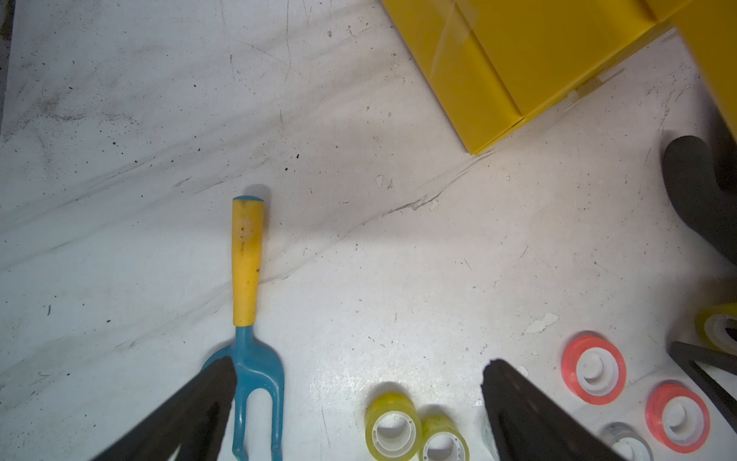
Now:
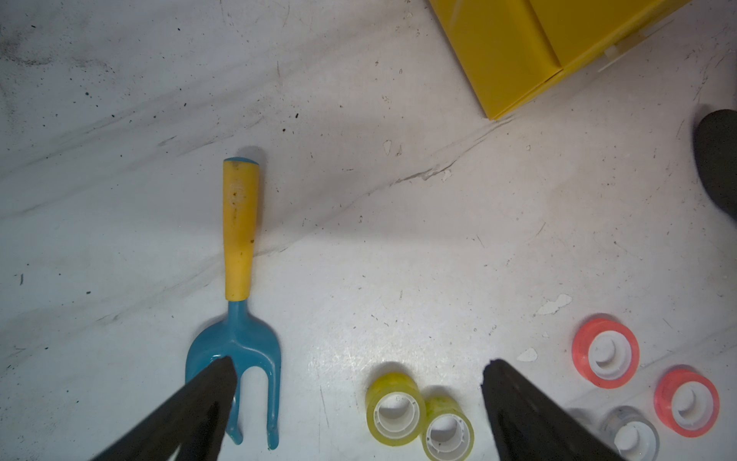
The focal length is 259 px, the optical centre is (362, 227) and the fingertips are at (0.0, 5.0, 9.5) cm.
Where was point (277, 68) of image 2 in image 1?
[280, 116]
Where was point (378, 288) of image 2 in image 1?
[374, 311]
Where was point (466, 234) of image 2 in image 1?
[455, 258]
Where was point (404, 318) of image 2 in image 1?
[399, 339]
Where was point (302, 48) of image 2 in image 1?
[301, 97]
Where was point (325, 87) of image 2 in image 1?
[322, 130]
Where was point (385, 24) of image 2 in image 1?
[375, 74]
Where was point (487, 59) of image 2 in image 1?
[463, 105]
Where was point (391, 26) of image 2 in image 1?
[380, 76]
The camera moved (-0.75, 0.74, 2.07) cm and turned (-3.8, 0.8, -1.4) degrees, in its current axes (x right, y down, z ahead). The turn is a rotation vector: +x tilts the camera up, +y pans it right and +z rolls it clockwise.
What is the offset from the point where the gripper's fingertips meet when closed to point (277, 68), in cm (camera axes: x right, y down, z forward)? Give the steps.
Same point in image 1: (280, 116)
Lens distortion: small, but non-square pixels can throw off triangulation
Estimated depth ≈ 21.6 cm
Right of the camera ≈ -7.1 cm
Down from the camera ≈ -12.3 cm
Offset = (right, down, depth) - fingertips = (-7.1, -12.3, 21.6) - (0.0, 5.0, 9.5) = (-7.1, -17.3, 12.1) cm
Between the fingers? no
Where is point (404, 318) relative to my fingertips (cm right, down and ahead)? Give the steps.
Same point in image 1: (399, 339)
Lens distortion: small
Corrected for the turn = (399, 339) rotated by (3.8, -0.8, 1.4) degrees = (392, 320)
Shift in x = 392 - 404 = -12 px
Pixels from centre = 392 - 362 = 30 px
Depth = (focal length * move right - pixels from centre * move ahead) / shift = (259 * (-0.75) - 30 * 2.07) / (-12) = (-194.25 - 62.1) / (-12) = -256.35 / (-12) = 21.4 cm
Right of the camera ≈ 3.4 cm
Down from the camera ≈ 7.0 cm
Offset = (right, down, depth) - fingertips = (3.4, 7.0, 21.4) - (0.0, 5.0, 9.5) = (3.4, 2.0, 11.9) cm
Between the fingers? no
